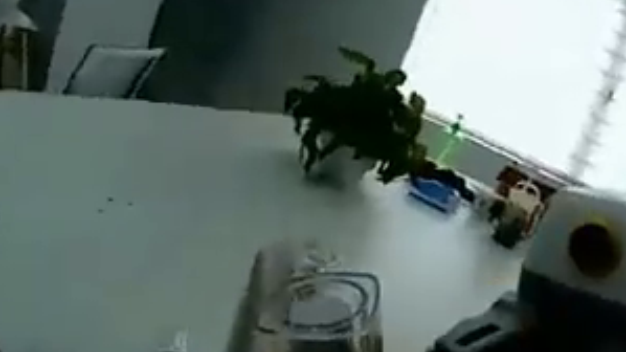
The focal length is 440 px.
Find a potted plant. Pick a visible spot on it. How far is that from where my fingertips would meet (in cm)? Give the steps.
Where the fingertips would meet: pixel (316, 337), depth ~ 12.4 cm
Potted plant: pixel (354, 126), depth ~ 106.9 cm
Forward = object depth - fingertip depth = 106.9 - 12.4 = 94.5 cm
Right of the fingertips ~ 7.6 cm
Down from the fingertips ~ -14.7 cm
Straight-line distance = sqrt(forward**2 + right**2 + down**2) = sqrt(94.5**2 + 7.6**2 + (-14.7)**2) = 95.9 cm
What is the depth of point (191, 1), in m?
3.537
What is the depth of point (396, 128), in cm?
106.1
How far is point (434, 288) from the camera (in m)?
0.777
